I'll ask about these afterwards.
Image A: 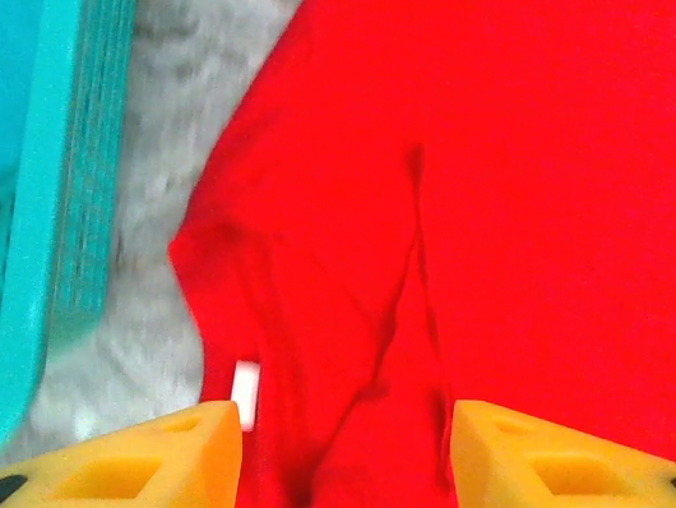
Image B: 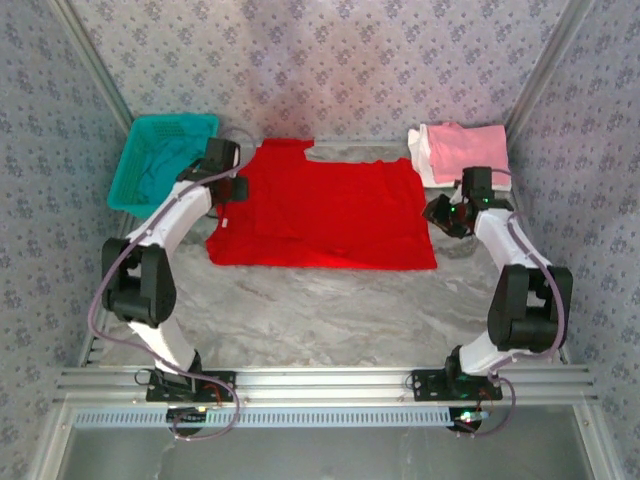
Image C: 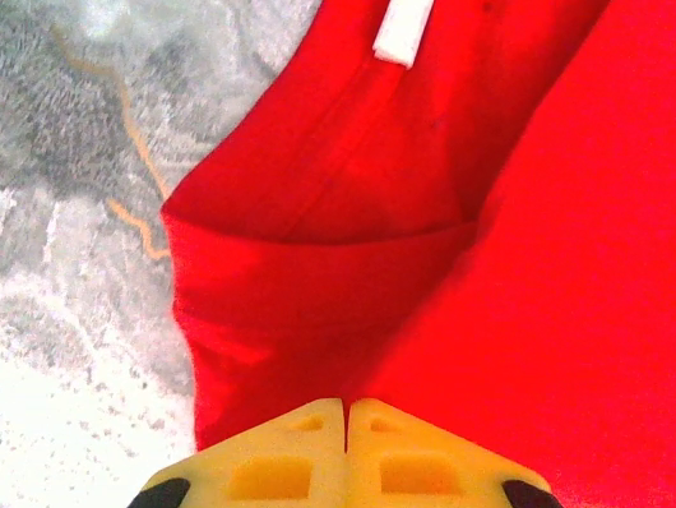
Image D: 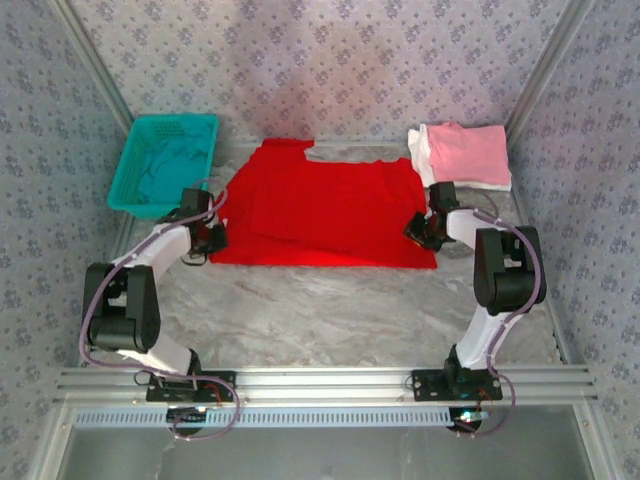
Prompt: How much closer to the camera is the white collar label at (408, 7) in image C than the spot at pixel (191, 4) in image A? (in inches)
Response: 5.3

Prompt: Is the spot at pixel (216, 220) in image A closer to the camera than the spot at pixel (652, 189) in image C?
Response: no

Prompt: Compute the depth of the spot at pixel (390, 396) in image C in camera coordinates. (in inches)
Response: 4.9

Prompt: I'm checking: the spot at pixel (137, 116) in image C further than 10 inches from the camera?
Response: no

